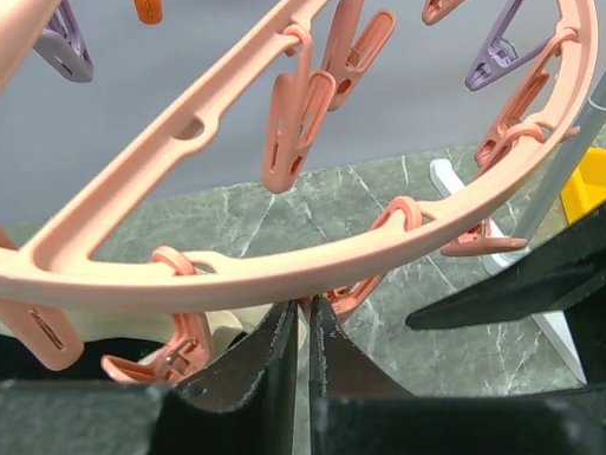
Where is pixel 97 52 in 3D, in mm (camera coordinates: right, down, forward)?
(-213, -181, 496)

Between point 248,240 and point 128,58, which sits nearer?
point 128,58

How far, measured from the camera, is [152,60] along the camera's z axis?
51.9cm

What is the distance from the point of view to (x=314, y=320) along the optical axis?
11.9 centimetres

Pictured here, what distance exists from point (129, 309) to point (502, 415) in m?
0.093

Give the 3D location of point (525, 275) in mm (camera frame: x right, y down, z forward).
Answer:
(85, 18, 171)

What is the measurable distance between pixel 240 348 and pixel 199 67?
1.635 feet

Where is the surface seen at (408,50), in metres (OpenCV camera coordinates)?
(0.136, -0.229, 0.601)

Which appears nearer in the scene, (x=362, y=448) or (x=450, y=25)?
(x=362, y=448)

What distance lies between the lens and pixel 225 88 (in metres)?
0.150

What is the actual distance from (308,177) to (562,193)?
382 millimetres

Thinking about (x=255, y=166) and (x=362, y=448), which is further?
(x=255, y=166)

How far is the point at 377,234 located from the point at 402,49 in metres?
0.548

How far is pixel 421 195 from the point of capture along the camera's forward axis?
0.679m

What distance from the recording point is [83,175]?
0.601 metres

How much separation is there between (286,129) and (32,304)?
12.9 cm

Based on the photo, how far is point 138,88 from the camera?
1.762ft

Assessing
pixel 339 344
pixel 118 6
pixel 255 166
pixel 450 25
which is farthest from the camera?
pixel 255 166

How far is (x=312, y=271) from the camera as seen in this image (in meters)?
0.107

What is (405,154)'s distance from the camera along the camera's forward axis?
737 millimetres

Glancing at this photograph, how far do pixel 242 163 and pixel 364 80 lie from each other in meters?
0.200

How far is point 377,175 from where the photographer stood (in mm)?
702

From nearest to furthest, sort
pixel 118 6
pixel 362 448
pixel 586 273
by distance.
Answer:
pixel 362 448, pixel 586 273, pixel 118 6
